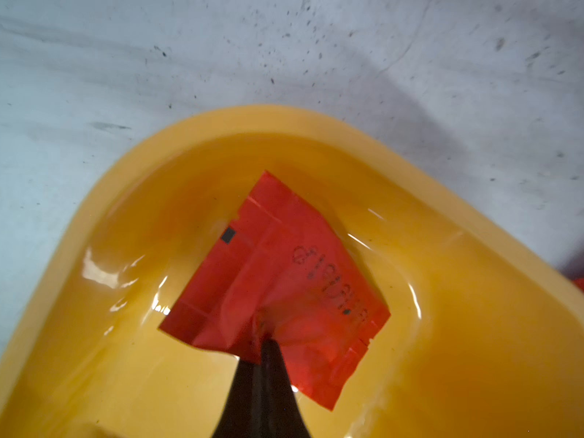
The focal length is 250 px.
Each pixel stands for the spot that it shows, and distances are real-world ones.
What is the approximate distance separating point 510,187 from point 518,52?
0.063 metres

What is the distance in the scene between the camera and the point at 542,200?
150 mm

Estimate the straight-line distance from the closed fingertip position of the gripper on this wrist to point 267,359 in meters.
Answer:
0.016

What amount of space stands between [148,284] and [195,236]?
1.27 inches

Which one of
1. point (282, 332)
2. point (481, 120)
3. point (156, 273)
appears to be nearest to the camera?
point (282, 332)

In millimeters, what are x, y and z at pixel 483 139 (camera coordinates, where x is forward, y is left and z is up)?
(138, -97, 38)

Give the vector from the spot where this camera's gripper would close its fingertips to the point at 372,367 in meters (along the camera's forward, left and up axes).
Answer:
(0.044, -0.053, -0.025)

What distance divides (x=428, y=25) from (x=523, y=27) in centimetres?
4.9

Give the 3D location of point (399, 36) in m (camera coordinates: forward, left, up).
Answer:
(0.122, -0.050, 0.081)

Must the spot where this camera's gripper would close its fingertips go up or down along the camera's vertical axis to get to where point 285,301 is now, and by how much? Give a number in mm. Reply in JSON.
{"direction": "up", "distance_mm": 21}

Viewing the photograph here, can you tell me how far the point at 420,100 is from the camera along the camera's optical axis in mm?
128

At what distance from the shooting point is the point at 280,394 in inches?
2.64

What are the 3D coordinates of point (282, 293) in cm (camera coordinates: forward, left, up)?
(8.7, 0.4, -2.5)

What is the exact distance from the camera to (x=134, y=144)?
10.4 cm

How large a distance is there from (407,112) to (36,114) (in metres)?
0.170

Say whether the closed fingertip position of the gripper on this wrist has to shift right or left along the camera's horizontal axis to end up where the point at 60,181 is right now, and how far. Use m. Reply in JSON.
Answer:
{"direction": "left", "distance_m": 0.093}

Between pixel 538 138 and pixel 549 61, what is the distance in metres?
0.035

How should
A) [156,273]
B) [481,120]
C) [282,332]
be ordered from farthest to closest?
[481,120], [156,273], [282,332]

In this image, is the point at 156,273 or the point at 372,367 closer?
the point at 156,273

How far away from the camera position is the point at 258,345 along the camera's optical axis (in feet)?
0.283

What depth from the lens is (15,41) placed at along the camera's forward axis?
0.089 meters

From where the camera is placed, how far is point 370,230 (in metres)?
0.129

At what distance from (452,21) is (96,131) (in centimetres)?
17.3

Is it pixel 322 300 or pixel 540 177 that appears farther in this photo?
pixel 540 177

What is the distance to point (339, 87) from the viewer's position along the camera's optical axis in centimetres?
12.0

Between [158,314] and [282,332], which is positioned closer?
[282,332]

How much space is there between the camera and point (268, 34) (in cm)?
11.0
